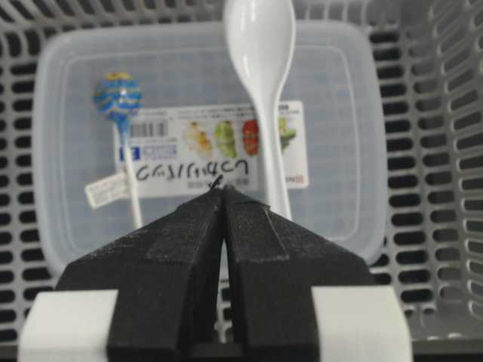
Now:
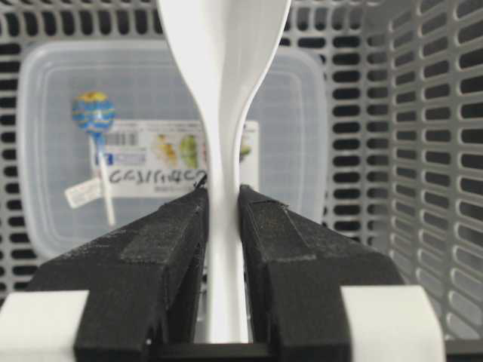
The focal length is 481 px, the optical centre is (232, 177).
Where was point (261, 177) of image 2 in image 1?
[310, 168]
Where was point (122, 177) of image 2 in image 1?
[150, 173]
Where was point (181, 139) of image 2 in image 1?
[216, 125]
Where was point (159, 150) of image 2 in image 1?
[192, 140]
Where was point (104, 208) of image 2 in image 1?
[130, 210]
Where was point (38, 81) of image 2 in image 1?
[57, 73]
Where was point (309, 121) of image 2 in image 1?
[358, 100]
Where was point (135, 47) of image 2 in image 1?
[162, 32]
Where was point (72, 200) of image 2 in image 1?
[93, 198]
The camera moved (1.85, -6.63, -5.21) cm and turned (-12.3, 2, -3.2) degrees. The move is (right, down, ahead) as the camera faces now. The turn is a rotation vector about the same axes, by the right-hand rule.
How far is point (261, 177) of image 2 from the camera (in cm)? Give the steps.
Same point in image 1: (310, 168)
Lens distortion: small
With the camera's turn undone = (310, 168) rotated by (12.3, -2, 3.2) degrees = (298, 67)
Disparity in y = 67 - 177 = -110 px
Pixels from centre = 67 - 177 = -110 px
Depth = (focal length · move down - pixels from centre · move ahead) / disparity = (481 · (-6.63) - (-110) · (-5.21)) / (-110) = (-3189.03 - 573.1) / (-110) = -3762.13 / (-110) = 34.2 cm
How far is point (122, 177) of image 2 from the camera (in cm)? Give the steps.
Same point in image 1: (150, 173)
Lens distortion: small
With the camera's turn undone = (150, 173) rotated by (12.3, -2, 3.2) degrees = (133, 62)
Disparity in y = 62 - 177 = -115 px
Pixels from centre = 62 - 177 = -115 px
Depth = (focal length · move down - pixels from centre · move ahead) / disparity = (481 · (-6.63) - (-115) · (-5.21)) / (-115) = (-3189.03 - 599.15) / (-115) = -3788.18 / (-115) = 32.9 cm
